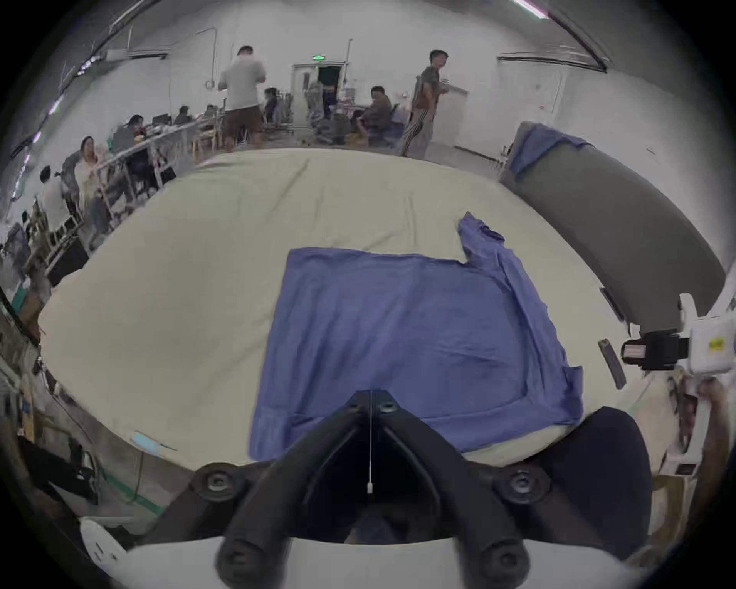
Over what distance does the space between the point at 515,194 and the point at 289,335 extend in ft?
4.89

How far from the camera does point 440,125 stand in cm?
529.5

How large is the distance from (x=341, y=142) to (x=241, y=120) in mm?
2072

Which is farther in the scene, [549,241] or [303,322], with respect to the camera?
[549,241]

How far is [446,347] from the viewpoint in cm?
31.9

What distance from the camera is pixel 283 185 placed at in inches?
25.69

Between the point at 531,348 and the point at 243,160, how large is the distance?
132.9 centimetres

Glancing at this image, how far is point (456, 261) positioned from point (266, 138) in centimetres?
508.8

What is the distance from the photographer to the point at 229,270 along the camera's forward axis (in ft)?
1.22

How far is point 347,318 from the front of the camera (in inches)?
12.95

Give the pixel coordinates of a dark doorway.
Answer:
(330, 83)

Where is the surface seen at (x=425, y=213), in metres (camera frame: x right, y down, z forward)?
(0.174, -0.245, 0.624)

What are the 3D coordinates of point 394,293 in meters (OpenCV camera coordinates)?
(0.046, -0.002, 0.379)

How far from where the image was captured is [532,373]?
29.9cm

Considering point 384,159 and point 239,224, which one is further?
point 384,159

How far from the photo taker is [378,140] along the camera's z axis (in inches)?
146.44

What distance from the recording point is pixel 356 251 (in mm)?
445

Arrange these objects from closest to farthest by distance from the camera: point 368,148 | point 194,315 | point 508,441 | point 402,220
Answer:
point 508,441 < point 194,315 < point 402,220 < point 368,148
